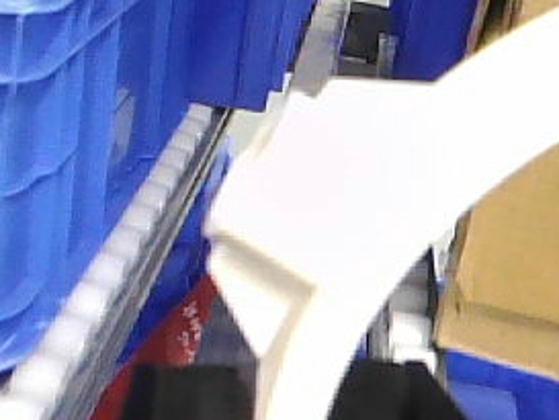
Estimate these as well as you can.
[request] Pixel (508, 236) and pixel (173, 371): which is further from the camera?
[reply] It's pixel (508, 236).
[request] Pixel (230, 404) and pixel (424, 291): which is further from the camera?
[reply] It's pixel (424, 291).
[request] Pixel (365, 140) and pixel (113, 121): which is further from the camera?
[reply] It's pixel (113, 121).
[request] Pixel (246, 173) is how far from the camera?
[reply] 12.1 cm from the camera.
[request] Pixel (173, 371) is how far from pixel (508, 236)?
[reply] ~40.2 cm
